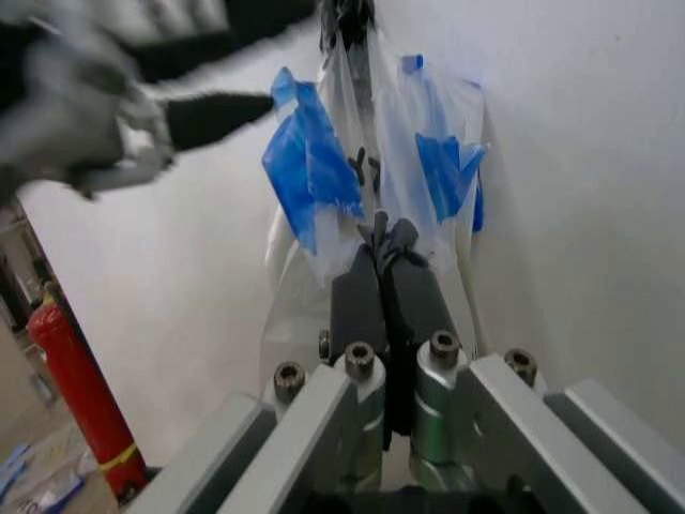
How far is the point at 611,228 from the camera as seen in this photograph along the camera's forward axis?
14.42 inches

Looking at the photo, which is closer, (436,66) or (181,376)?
(436,66)

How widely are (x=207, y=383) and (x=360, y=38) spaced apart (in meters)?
0.56

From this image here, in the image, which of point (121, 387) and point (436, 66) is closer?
point (436, 66)

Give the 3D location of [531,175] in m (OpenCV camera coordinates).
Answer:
(0.212, -0.070, 0.379)

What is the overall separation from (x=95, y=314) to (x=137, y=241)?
0.24 meters

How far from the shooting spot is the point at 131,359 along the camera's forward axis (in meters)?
0.76

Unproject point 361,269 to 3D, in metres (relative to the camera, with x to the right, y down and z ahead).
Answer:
(0.009, 0.003, 0.132)

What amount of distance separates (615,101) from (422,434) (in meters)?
0.38

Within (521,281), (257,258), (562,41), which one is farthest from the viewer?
(257,258)

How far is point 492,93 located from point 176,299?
577mm

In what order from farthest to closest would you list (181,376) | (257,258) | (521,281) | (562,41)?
(181,376) → (257,258) → (521,281) → (562,41)

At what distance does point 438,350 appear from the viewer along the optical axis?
3.61 inches

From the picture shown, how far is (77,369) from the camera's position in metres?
0.83

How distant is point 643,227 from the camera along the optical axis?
0.36 metres

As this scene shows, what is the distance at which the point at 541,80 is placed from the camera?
1.153 feet

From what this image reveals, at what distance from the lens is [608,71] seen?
13.01 inches

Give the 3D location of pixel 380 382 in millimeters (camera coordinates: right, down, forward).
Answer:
(11, 23, 88)

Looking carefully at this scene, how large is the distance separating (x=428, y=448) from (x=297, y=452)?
46 millimetres

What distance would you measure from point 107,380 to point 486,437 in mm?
975

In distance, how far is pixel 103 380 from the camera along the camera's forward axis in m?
0.86

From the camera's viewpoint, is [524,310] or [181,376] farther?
[181,376]

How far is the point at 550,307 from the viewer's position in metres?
0.41
